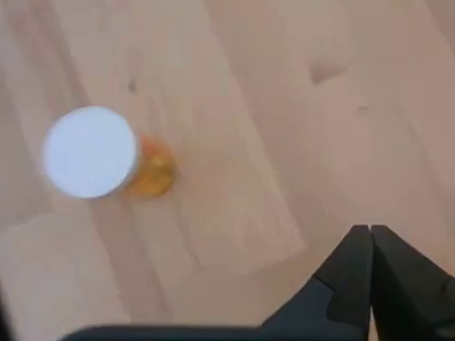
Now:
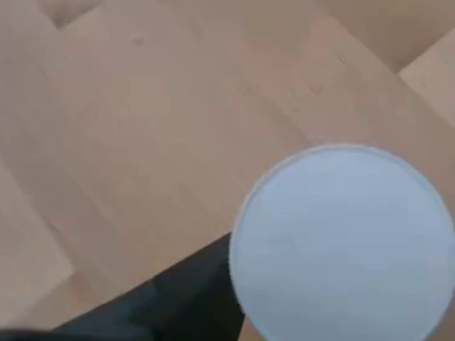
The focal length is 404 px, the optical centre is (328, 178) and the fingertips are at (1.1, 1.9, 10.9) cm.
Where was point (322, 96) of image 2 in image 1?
out of view
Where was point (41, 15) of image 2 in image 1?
[306, 72]
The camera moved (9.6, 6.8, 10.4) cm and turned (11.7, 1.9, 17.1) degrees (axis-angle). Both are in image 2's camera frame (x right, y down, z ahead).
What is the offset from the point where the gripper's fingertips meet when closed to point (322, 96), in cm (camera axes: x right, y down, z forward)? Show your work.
Match in image 1: out of view, so can't triangulate
Depth ≈ 16.8 cm
Right of the camera = (x - centre x) · depth / focal length = (322 - 328) · 16.8 / 404 = -0.2 cm
Down from the camera = (y - centre y) · depth / focal length = (96 - 178) · 16.8 / 404 = -3.4 cm
From the fingertips = (right, down, depth) - fingertips = (-0.2, -3.4, 16.8) - (1.1, 1.9, 10.9) = (-1.3, -5.3, 5.9) cm
Between the fingers? no
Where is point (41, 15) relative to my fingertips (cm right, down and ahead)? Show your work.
Match in image 1: (306, 72)
Lens distortion: small
Without the rotation = (306, 72) rotated by (-11.7, -1.9, -17.1) degrees = (276, 168)
Shift in x = 276 - 41 = 235 px
Pixels from centre = 276 - 328 = -52 px
Depth = (focal length · move right - pixels from centre · move ahead) / shift = (404 · 9.6 - (-52) · 10.4) / 235 = (3878.4 - (-540.8)) / 235 = 4419.2 / 235 = 18.8 cm
Right of the camera ≈ -13.5 cm
Down from the camera ≈ -7.7 cm
From the fingertips = (right, down, depth) - fingertips = (-13.5, -7.7, 18.8) - (1.1, 1.9, 10.9) = (-14.6, -9.6, 7.9) cm
Between the fingers? no
